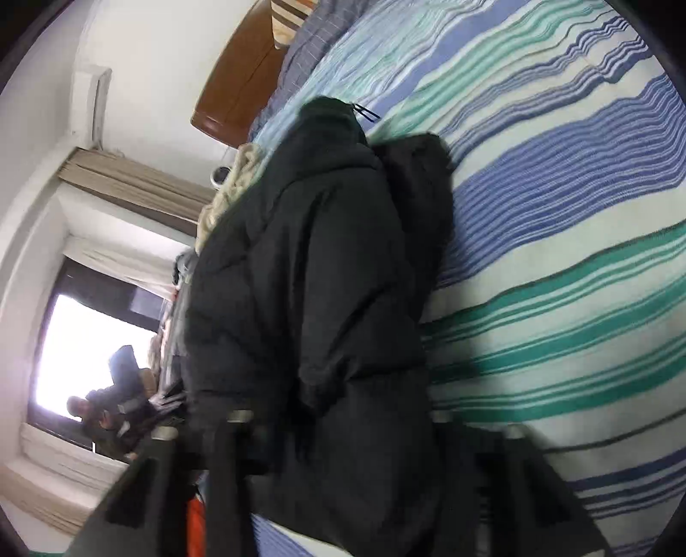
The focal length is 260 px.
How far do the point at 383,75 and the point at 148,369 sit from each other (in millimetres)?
2596

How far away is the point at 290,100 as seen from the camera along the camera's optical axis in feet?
2.969

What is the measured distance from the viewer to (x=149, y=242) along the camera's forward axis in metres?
2.105

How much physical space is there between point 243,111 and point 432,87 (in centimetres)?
180.6

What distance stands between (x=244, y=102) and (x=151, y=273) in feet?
6.746

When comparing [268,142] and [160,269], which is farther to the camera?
[160,269]

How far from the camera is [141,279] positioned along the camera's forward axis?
90.09 inches

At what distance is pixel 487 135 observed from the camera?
0.092 meters

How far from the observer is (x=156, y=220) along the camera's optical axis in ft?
6.422

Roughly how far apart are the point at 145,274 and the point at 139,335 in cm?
72.9

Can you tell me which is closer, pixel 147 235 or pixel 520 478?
pixel 520 478

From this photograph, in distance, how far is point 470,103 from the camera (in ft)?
0.341

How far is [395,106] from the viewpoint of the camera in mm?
178

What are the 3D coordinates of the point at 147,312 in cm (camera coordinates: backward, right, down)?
(-248.0, -224.6, 19.1)

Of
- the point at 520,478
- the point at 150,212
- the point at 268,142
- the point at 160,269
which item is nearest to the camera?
the point at 520,478

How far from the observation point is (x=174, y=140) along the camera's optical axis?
5.383ft

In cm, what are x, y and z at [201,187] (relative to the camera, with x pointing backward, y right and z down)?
(-216.6, -135.1, -106.4)
